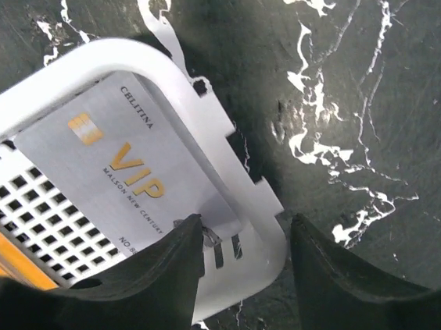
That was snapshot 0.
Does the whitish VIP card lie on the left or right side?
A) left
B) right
A
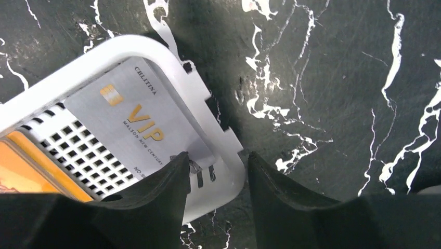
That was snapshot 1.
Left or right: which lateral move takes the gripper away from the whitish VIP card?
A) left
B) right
B
